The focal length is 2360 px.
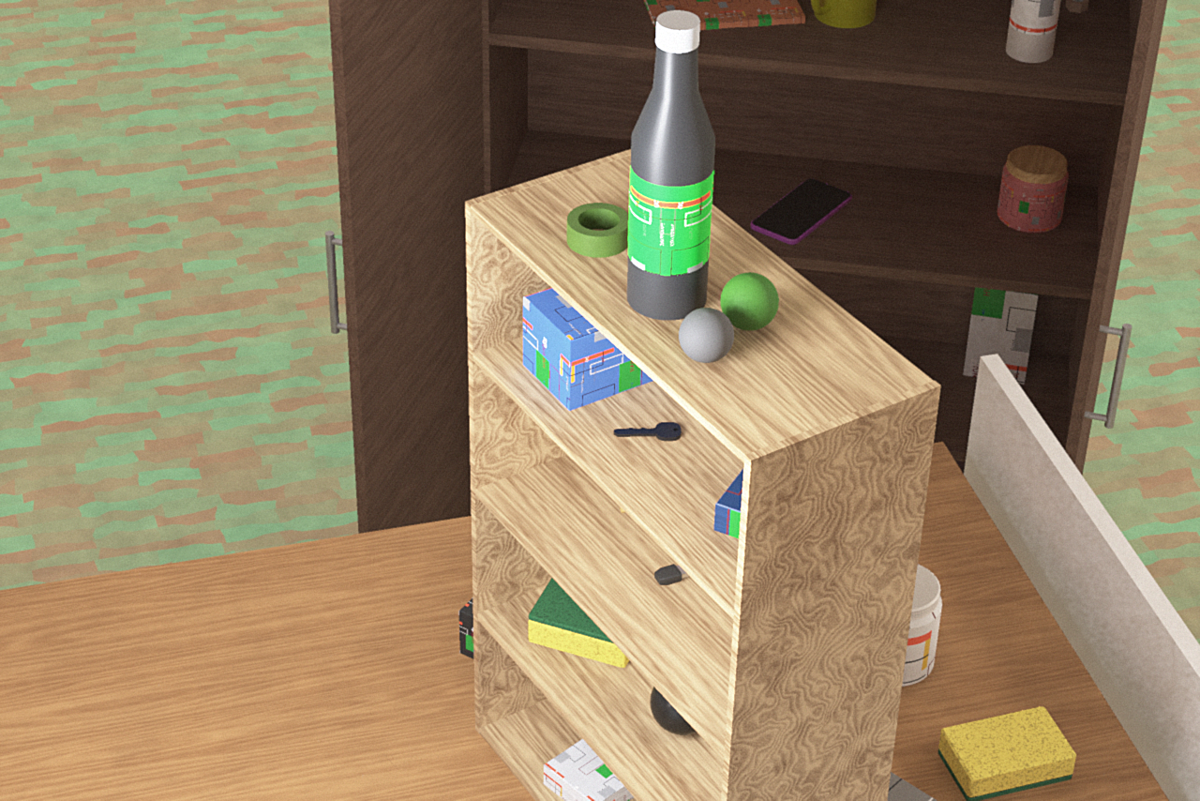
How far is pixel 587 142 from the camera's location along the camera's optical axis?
11.222ft

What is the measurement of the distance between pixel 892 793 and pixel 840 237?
125.0cm

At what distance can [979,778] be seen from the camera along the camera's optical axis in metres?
2.135

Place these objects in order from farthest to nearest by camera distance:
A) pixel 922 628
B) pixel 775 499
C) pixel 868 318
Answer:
pixel 868 318 > pixel 922 628 > pixel 775 499

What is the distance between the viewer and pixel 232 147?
14.992 ft

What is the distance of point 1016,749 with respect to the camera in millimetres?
2163

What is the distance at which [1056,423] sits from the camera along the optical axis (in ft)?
11.115

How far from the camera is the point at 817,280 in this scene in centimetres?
351.8

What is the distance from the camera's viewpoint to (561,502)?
2.024 m

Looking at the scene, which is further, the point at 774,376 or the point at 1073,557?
the point at 1073,557

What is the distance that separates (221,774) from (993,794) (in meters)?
0.707

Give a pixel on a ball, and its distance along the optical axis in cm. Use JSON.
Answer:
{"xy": [706, 335], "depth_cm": 167.3}

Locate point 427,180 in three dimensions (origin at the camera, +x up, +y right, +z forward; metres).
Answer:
(0.278, -0.218, 2.978)

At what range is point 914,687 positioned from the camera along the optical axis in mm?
2272

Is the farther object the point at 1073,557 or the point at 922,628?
the point at 1073,557

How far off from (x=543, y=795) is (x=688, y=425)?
1.463ft

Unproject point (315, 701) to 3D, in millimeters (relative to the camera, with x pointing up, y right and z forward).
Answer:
(-286, -271, 2243)

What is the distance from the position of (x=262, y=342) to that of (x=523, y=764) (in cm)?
199.5
